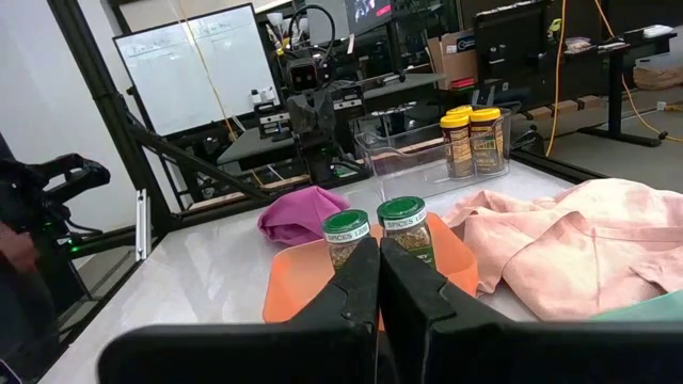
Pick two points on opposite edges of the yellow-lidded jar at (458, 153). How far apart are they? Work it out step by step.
True size ≈ 11.1 cm
Edge pixels: (454, 114), (461, 177)
Apparent size = √((461 - 454)² + (177 - 114)²) = 63 px
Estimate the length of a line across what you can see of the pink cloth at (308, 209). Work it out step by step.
True size ≈ 11.0 cm
Edge pixels: (276, 242), (327, 191)
Apparent size = √((327 - 276)² + (242 - 191)²) = 72 px
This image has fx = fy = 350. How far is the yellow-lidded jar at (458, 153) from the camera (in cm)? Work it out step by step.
Distance from the camera = focal length × true size / apparent size = 350 × 11.1 / 63 = 61.7 cm
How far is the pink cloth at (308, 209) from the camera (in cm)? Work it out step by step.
Distance from the camera = focal length × true size / apparent size = 350 × 11.0 / 72 = 53.5 cm
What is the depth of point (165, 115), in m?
3.05
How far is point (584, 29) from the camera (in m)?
2.51
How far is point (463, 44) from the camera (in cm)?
243.5
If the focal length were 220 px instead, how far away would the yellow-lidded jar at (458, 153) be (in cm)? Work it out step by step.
Distance from the camera = focal length × true size / apparent size = 220 × 11.1 / 63 = 38.8 cm
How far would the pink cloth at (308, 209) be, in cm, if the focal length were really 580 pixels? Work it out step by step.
Distance from the camera = focal length × true size / apparent size = 580 × 11.0 / 72 = 88.6 cm
